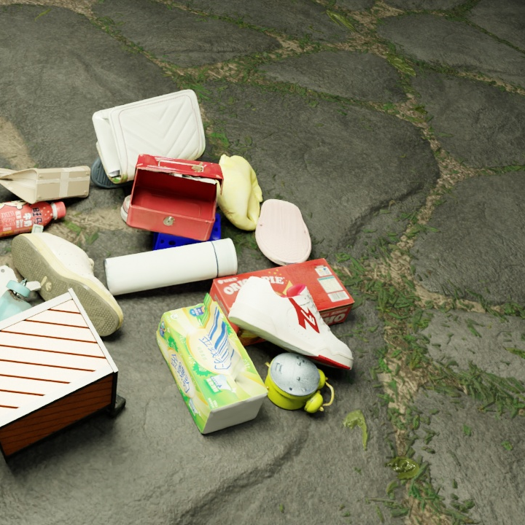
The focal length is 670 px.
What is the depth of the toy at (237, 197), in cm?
135.0
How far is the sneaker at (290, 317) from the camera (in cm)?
109.3
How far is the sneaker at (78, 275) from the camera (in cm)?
114.1
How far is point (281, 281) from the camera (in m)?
1.16
